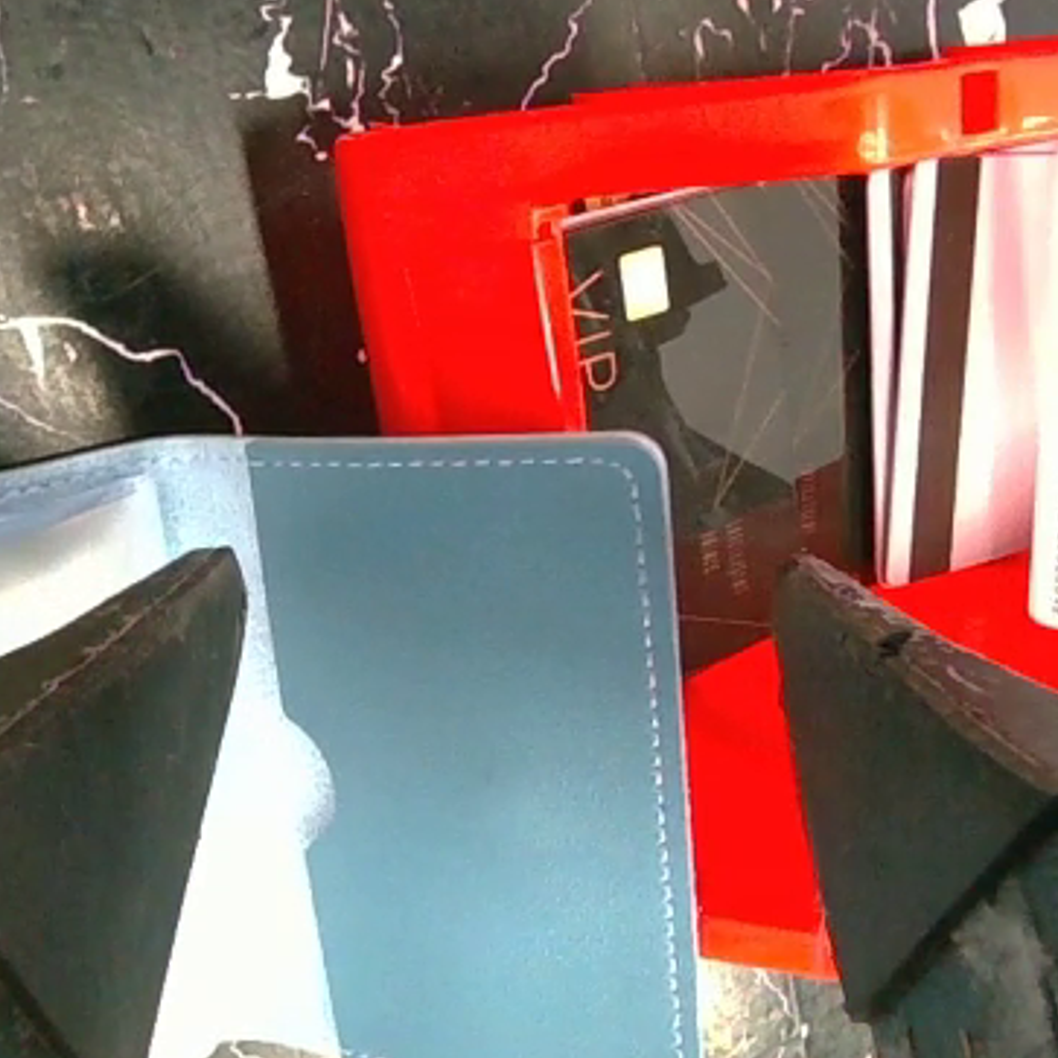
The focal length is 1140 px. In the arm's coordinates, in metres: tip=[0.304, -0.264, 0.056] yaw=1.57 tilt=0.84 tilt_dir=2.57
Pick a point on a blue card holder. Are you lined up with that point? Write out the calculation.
Blue card holder: pixel (441, 887)
Where the gripper would land if it went straight down: (499, 577)
Offset right in the image ≈ -0.003 m
Offset up in the image ≈ -0.050 m
Image right, in the arm's axes = (cos(yaw), sin(yaw)) = (cos(1.57), sin(1.57)) = (0.001, 1.000)
Image up, in the arm's axes = (-sin(yaw), cos(yaw)) = (-1.000, 0.001)
Move = offset right * image right + offset up * image up = -0.003 * (0.001, 1.000) + (-0.050) * (-1.000, 0.001) = (0.050, -0.003) m
Goal = tip + move = (0.304, -0.264) + (0.050, -0.003) = (0.354, -0.267) m
Distance to move = sqrt(0.050^2 + (-0.003)^2) = 0.050 m
Lined up (within 0.02 m)? 0.050 >= 0.02, so no
